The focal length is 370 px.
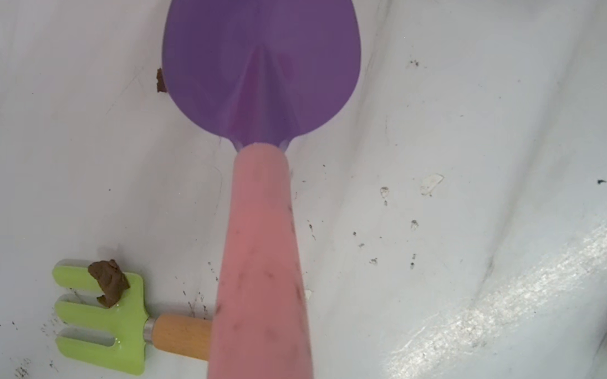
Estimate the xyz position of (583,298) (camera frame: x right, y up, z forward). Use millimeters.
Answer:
(139, -52, 206)

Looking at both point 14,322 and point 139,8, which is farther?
point 14,322

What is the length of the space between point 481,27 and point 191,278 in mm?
218

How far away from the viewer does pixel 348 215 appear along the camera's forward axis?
22.5 cm

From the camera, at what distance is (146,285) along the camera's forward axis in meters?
0.256

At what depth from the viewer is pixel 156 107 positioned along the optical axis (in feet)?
0.797

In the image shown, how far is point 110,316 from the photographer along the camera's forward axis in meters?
0.255

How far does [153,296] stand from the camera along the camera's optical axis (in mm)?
255

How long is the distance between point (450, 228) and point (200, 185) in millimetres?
152

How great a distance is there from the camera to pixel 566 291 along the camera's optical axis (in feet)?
0.679

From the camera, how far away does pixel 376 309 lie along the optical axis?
8.87 inches

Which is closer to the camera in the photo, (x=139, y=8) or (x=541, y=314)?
(x=541, y=314)

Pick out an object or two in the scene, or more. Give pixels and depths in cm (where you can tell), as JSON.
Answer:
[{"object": "crumb", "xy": [159, 81]}, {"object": "purple hand trowel", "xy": [261, 23]}, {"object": "small green rake", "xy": [106, 317], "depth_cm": 25.6}]

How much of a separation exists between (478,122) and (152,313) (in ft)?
0.774

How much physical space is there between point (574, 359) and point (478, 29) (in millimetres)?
167

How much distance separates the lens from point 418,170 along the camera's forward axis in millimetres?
216

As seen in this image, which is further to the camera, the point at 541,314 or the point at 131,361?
the point at 131,361

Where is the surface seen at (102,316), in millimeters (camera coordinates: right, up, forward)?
(-150, -88, 257)
